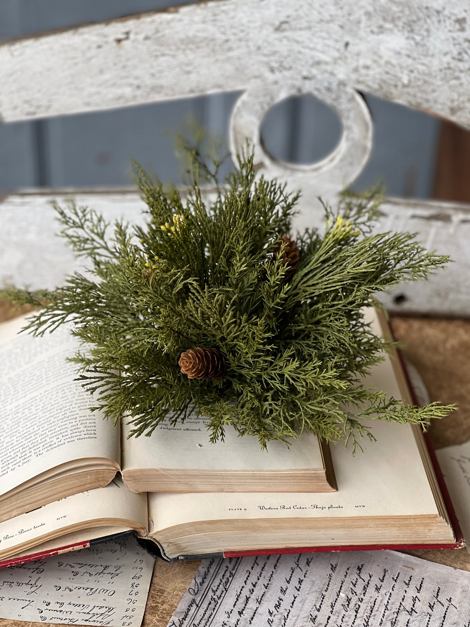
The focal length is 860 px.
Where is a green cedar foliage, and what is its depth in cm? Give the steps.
Position in the image: (232, 309)
Endpoints: (10, 291), (452, 407)
Size in pixels = sqrt((452 - 10)^2 + (407 - 291)^2) = 457 px
True size: about 29.4 cm
Distance = focal length * true size / size in pixels = 860 * 29.4 / 457 = 55.3 cm
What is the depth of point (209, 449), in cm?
55.9
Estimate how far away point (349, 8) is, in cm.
69.6
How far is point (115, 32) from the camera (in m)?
0.72
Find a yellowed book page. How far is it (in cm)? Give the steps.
Position in the image: (354, 496)
Endpoints: (151, 518), (424, 471)
Size in pixels = sqrt((424 - 151)^2 + (518 - 471)^2) = 277 px
True size: about 17.7 cm
Distance = focal length * true size / size in pixels = 860 * 17.7 / 277 = 55.0 cm
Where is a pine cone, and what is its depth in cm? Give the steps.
Position in the image: (203, 364)
Endpoints: (178, 361), (226, 367)
Size in pixels = sqrt((226 - 178)^2 + (367 - 361)^2) = 48 px
True size: about 2.9 cm
Distance = focal length * true size / size in pixels = 860 * 2.9 / 48 = 52.0 cm
